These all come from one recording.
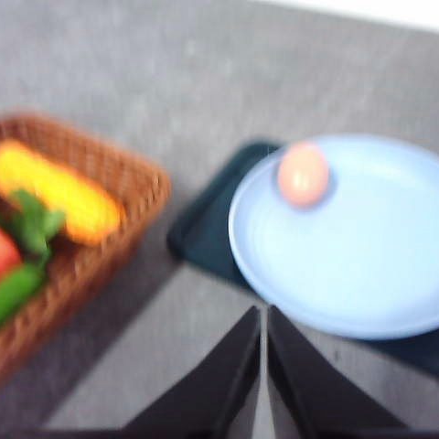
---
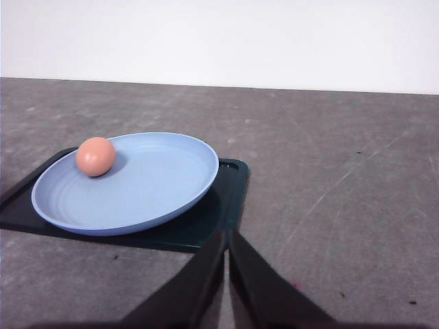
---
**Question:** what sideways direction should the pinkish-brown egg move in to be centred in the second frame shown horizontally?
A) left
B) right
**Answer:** B

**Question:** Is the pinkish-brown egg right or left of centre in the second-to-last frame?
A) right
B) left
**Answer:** A

